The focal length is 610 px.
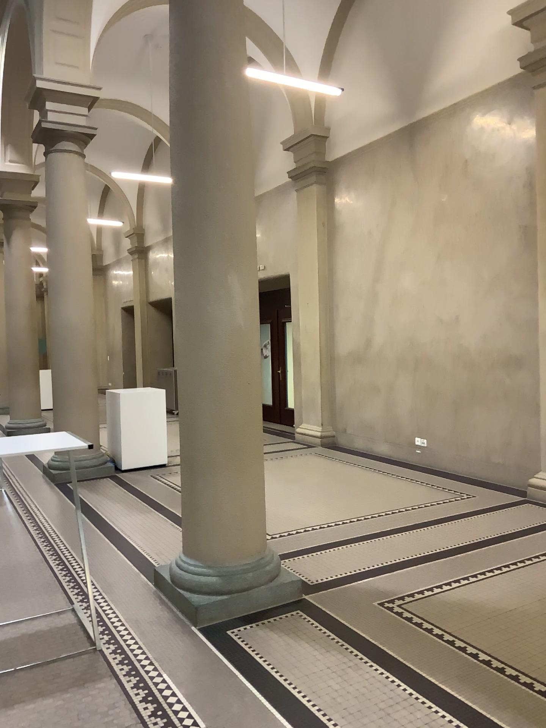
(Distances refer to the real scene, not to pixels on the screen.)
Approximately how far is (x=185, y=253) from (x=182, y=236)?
10cm

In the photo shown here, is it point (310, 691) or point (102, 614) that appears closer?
point (310, 691)

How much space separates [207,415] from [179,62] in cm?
209

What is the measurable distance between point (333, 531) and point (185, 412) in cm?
193

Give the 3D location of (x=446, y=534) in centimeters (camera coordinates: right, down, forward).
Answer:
(139, 142, 482)

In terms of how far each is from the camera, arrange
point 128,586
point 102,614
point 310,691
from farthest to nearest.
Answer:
1. point 128,586
2. point 102,614
3. point 310,691

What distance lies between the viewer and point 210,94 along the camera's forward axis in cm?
362

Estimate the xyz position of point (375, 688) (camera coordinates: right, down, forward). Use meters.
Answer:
(0.47, 1.50, 2.75)

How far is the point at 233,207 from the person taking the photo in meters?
3.66

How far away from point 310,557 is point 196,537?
41.0 inches

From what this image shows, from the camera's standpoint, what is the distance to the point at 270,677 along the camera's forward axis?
2844 mm

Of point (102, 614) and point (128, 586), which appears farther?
point (128, 586)

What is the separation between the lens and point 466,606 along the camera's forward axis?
3553 millimetres

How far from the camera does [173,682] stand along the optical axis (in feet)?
9.28

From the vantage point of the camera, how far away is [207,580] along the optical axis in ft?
11.7

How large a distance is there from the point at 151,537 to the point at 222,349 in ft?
6.54

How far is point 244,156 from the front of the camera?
371 cm

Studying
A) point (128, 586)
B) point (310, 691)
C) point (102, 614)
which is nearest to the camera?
point (310, 691)

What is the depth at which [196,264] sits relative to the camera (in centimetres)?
362

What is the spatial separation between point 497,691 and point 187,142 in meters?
3.26

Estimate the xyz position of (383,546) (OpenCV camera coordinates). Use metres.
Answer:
(0.85, 1.44, 4.58)

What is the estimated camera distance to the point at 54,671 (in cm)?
298
